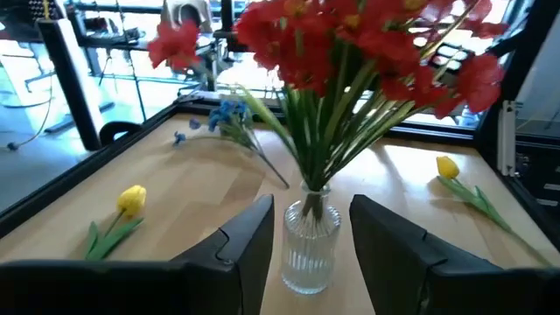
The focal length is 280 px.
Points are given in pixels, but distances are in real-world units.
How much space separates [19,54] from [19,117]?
0.71 m

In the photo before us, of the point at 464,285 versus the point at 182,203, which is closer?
the point at 464,285

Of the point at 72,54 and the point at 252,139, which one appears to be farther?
the point at 72,54

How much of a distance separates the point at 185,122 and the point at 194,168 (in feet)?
0.66

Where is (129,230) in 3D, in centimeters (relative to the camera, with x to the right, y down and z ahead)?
(-19.8, 9.0, 36.2)

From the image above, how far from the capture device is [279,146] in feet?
1.92

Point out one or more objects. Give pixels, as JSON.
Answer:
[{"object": "clear ribbed vase", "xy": [308, 245]}]

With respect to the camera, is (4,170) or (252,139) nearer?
(252,139)

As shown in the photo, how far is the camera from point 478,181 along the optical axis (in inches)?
20.21

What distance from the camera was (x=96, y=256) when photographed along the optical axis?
0.33m

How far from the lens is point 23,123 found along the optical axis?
7.962 feet

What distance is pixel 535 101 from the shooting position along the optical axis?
2785 millimetres

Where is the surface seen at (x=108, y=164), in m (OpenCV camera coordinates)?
(-0.309, 0.008, 0.500)

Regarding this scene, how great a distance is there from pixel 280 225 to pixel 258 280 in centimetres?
31.6

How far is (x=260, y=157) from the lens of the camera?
0.55 m

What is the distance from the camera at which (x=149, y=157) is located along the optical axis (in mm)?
526

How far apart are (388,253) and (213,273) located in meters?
0.04

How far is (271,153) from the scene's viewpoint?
56.1 cm
